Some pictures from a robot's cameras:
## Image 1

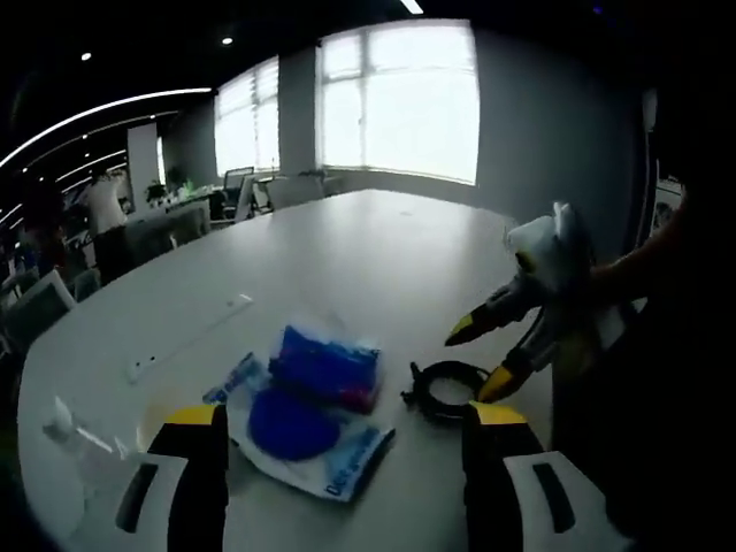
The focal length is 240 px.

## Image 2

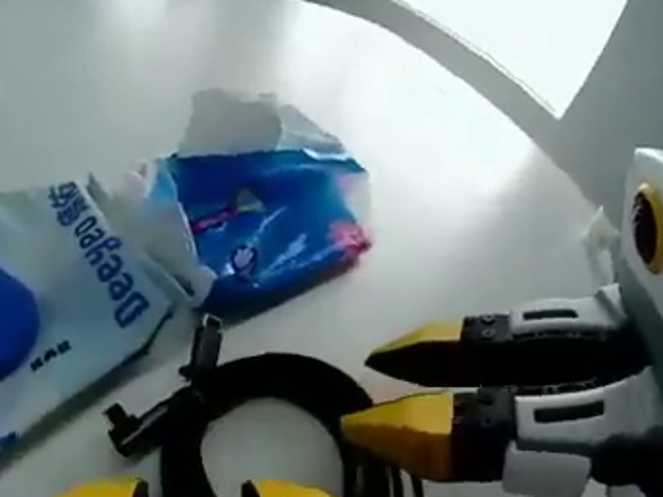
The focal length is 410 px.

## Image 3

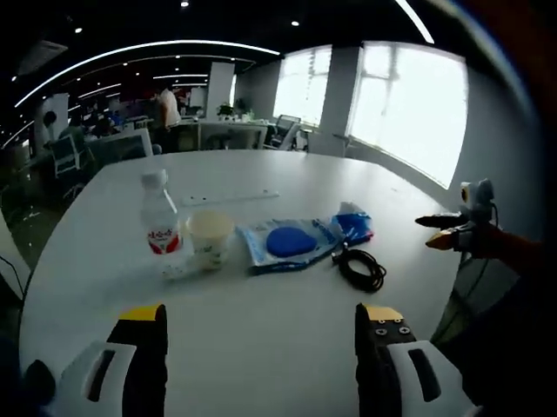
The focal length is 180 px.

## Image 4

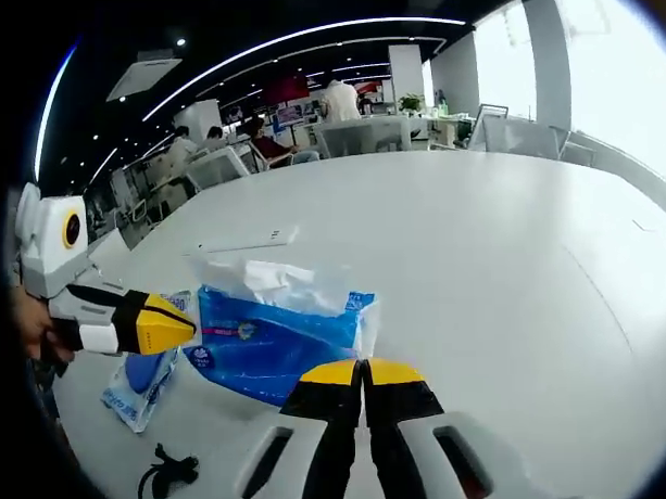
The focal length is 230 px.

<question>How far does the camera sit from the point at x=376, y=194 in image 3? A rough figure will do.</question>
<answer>About 671 millimeters from the camera.</answer>
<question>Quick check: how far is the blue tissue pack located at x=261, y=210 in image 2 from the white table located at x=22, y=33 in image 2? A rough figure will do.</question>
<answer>I get 373 millimeters.</answer>
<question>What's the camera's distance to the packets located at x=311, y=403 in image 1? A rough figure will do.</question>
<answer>280 millimeters or so.</answer>
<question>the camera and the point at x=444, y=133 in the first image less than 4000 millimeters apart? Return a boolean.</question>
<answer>True</answer>
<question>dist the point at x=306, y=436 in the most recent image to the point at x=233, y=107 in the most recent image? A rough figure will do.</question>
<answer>I'd say 3999 millimeters.</answer>
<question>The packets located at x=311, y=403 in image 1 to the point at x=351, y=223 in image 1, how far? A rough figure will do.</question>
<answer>About 705 millimeters, straight-line.</answer>
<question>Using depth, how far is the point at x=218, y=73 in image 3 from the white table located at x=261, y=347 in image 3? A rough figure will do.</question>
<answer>Somewhere around 6152 millimeters.</answer>
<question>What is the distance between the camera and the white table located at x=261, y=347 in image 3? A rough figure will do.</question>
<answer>Roughly 208 millimeters from the viewpoint.</answer>
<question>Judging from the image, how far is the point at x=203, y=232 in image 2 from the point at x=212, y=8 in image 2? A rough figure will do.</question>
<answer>I get 517 millimeters.</answer>
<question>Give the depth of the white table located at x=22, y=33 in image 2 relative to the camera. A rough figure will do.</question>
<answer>Maybe 305 millimeters.</answer>
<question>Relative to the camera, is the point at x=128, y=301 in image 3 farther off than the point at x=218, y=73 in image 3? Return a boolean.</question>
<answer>False</answer>
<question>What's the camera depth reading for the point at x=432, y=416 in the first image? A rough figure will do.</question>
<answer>Approximately 265 millimeters.</answer>
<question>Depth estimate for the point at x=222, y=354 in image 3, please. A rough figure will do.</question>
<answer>About 192 millimeters from the camera.</answer>
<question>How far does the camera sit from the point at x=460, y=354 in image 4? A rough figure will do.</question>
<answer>Depth: 174 millimeters.</answer>
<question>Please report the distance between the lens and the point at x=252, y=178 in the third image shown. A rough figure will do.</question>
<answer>629 millimeters from the camera.</answer>
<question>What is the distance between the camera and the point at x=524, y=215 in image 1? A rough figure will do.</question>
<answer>The depth is 1628 millimeters.</answer>
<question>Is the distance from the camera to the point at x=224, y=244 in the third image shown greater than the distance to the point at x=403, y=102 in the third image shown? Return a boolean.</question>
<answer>False</answer>
